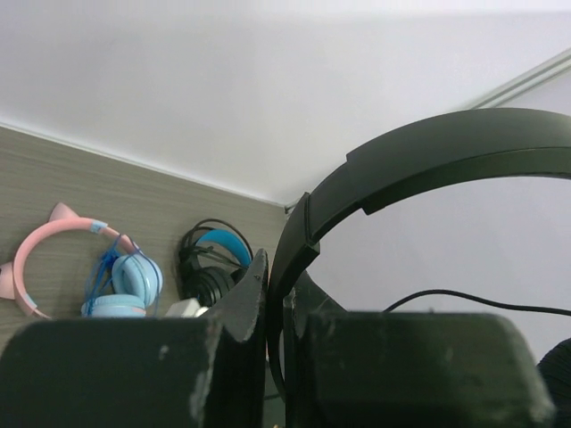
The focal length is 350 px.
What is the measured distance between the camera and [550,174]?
7.0 centimetres

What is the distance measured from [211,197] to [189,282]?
0.268 meters

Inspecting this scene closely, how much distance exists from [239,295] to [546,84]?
0.939 metres

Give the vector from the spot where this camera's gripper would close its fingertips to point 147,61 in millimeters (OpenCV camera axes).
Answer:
(-205, -251, 372)

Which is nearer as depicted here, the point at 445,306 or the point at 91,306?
the point at 91,306

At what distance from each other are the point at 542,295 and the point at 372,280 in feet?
1.208

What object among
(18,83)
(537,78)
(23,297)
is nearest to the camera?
(23,297)

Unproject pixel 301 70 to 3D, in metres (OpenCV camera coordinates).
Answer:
(0.026, -0.256, 0.616)

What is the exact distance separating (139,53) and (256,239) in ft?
1.754

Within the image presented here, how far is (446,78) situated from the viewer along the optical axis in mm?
729

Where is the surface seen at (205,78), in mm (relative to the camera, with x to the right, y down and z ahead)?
(-134, -228, 577)

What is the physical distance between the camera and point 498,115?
3.15 inches

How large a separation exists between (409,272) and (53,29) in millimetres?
834

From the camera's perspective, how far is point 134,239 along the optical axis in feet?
2.120

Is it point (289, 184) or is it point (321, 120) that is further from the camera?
point (289, 184)

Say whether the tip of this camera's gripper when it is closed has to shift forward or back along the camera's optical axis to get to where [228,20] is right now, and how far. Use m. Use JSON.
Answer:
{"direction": "forward", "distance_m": 0.344}

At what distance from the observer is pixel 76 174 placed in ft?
1.997

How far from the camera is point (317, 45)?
573mm

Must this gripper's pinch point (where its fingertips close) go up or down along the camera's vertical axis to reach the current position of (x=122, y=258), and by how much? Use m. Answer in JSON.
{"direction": "down", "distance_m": 0.049}

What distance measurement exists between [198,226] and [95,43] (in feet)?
1.258

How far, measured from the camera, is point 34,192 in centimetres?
54.3

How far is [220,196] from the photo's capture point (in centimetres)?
88.6

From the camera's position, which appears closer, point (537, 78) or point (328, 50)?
point (328, 50)

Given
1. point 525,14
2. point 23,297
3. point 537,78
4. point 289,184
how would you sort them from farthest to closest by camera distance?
point 289,184, point 537,78, point 525,14, point 23,297

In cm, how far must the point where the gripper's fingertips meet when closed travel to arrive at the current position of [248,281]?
4.0

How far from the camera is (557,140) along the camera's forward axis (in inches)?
2.70

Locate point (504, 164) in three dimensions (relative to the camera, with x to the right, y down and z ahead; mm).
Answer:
(43, -10, 69)
